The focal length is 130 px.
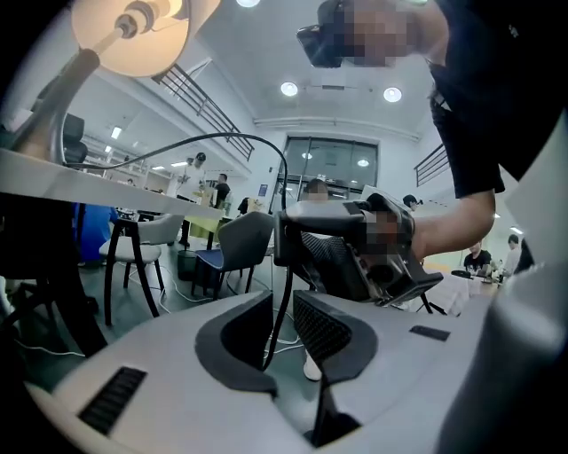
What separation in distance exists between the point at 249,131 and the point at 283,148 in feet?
4.76

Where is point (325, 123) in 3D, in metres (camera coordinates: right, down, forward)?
(1.409, -3.654, 3.917)

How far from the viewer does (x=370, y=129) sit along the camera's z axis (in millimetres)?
3559

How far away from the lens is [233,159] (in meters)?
3.77

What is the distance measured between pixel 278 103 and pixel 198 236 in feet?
17.27

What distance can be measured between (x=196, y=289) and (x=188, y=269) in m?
0.22

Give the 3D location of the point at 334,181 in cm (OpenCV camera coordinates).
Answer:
(163.7, -155.5, 420.5)

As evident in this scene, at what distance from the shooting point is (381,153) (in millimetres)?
3543

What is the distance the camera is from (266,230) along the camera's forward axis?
928 millimetres

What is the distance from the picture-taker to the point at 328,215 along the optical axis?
0.12 metres

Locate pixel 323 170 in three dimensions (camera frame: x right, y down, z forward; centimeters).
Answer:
(134.4, -200.2, 439.5)

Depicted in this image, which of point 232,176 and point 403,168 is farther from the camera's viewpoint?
point 232,176

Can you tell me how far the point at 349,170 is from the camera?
164.02 inches

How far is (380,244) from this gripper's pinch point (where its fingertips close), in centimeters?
11.1

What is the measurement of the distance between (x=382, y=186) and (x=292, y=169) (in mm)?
3073

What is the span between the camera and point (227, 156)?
3507 mm

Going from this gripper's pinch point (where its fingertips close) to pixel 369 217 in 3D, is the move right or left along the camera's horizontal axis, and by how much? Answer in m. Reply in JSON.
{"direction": "right", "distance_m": 0.088}

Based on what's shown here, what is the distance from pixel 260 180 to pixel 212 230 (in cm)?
395.6

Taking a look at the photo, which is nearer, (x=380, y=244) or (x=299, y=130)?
(x=380, y=244)

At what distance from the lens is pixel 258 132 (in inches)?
188.28

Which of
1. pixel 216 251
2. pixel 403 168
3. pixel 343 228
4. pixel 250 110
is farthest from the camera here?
pixel 250 110

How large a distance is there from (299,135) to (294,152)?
727mm

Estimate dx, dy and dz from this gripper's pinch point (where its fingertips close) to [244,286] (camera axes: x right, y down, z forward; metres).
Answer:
(-0.475, 0.630, 1.341)

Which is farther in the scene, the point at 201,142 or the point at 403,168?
the point at 403,168

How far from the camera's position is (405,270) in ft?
0.34

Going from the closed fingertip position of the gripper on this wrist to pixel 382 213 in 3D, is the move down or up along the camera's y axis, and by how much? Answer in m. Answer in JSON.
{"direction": "up", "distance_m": 0.071}

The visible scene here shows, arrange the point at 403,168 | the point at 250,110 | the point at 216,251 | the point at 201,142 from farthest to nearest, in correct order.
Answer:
the point at 250,110, the point at 403,168, the point at 201,142, the point at 216,251
